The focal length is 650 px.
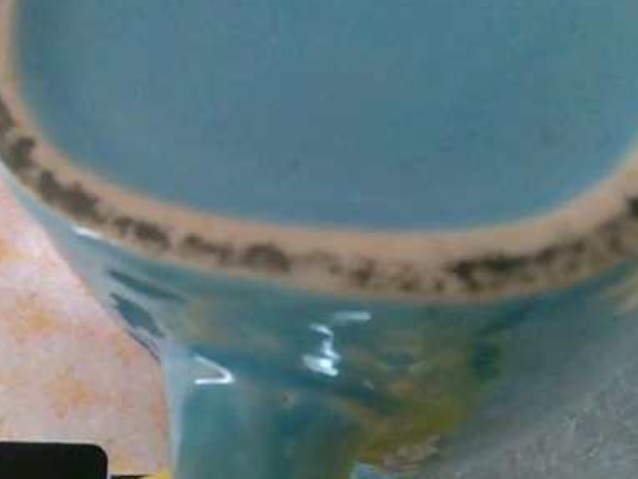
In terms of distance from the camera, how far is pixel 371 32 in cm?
5.6

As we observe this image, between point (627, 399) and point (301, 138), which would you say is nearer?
point (301, 138)

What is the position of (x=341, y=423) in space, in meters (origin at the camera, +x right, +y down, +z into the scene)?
(0.002, 0.016, 0.056)

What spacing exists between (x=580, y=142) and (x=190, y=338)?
35 millimetres

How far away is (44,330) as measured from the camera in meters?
0.722

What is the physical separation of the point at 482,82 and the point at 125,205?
0.101ft

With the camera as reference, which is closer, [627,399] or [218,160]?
[218,160]

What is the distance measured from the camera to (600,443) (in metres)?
0.351

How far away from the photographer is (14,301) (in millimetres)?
715

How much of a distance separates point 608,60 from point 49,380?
2.477 feet

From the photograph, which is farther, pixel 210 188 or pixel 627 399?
pixel 627 399

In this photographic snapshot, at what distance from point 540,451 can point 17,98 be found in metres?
0.386

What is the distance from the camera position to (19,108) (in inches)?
2.18

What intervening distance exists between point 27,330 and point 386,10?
750mm

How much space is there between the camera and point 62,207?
0.052m

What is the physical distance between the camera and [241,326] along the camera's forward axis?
0.051 metres

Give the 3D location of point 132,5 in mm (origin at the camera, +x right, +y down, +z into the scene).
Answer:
(-17, -21, 58)

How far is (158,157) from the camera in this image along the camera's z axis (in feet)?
0.175

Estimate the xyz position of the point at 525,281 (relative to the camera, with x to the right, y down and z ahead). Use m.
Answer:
(0.015, 0.003, 0.049)

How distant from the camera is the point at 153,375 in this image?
0.768 metres

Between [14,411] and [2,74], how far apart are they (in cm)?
72.9
